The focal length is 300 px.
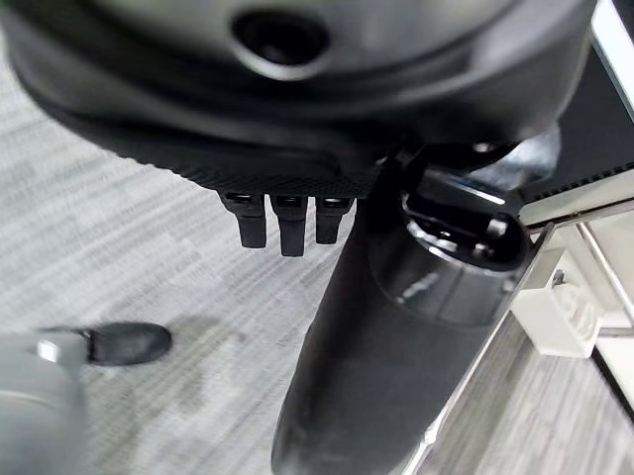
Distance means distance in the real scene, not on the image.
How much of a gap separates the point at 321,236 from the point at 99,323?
1.853ft

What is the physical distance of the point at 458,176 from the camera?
0.065 meters

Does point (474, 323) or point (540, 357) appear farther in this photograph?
point (540, 357)

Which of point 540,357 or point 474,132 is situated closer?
point 474,132

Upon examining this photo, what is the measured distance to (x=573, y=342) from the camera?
0.982 meters

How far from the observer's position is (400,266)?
0.212ft

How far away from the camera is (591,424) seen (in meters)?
1.139

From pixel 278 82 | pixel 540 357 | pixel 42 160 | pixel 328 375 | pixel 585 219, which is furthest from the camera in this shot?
pixel 540 357

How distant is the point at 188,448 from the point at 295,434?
0.625 meters

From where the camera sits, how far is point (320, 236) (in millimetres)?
172

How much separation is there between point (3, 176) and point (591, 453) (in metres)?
1.883

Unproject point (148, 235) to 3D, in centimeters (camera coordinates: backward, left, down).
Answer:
(-59.4, 36.3, -2.8)

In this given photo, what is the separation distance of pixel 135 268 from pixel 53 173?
221 mm

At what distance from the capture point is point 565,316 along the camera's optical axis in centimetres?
94.1

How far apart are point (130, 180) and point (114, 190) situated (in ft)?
0.112

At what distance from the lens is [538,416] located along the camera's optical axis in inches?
39.57

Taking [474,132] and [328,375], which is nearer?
[474,132]

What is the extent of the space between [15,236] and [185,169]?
66.6 cm

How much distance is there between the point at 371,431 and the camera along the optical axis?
0.080 m

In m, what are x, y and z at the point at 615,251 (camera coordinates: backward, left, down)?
(-0.905, -0.858, 0.008)

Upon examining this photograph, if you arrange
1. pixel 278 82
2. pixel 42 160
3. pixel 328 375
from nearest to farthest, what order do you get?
pixel 278 82 → pixel 328 375 → pixel 42 160

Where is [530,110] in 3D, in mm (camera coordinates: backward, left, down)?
(-53, -35, -25)

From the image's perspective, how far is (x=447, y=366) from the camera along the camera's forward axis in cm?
6.9
